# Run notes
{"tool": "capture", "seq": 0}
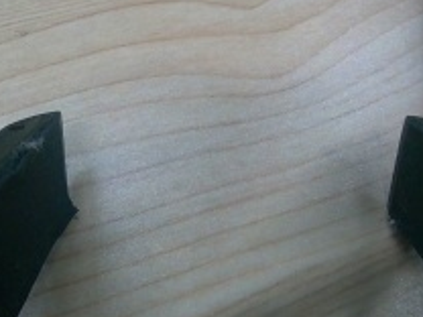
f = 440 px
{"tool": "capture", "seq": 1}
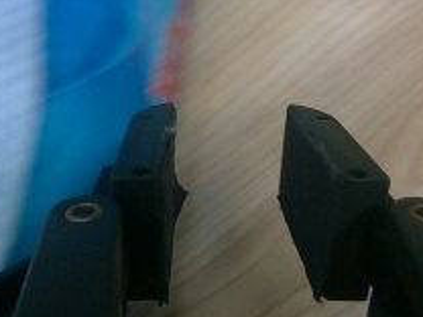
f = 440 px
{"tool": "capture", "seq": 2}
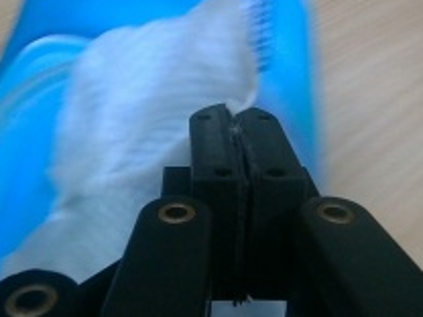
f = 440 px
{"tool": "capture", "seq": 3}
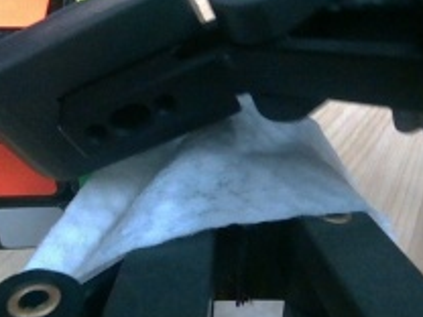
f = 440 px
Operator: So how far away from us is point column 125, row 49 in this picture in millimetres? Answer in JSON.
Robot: {"result_mm": 47}
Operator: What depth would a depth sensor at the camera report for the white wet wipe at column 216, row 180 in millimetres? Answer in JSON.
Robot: {"result_mm": 87}
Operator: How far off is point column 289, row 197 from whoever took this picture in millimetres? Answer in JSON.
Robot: {"result_mm": 87}
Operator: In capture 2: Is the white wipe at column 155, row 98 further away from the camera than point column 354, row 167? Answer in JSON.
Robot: {"result": false}
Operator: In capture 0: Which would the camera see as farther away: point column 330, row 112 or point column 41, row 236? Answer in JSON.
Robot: {"result": "point column 330, row 112"}
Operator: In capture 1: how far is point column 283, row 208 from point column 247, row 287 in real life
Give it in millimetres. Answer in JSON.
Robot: {"result_mm": 39}
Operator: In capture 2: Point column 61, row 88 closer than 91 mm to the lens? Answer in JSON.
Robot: {"result": false}
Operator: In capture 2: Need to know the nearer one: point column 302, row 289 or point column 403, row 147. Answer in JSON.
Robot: {"result": "point column 302, row 289"}
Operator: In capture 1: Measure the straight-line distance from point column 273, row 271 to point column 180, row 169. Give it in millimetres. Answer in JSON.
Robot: {"result_mm": 43}
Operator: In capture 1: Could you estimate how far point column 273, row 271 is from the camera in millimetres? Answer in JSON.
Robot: {"result_mm": 132}
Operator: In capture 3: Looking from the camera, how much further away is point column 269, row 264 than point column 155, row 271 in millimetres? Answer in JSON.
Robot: {"result_mm": 22}
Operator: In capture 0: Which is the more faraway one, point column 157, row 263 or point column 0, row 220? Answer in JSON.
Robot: {"result": "point column 157, row 263"}
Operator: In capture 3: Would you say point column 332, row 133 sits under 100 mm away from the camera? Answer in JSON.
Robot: {"result": false}
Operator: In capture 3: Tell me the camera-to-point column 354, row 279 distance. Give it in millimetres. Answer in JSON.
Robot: {"result_mm": 70}
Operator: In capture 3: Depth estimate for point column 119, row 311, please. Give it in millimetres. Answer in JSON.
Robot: {"result_mm": 64}
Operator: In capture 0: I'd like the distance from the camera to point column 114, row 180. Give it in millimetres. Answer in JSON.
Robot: {"result_mm": 105}
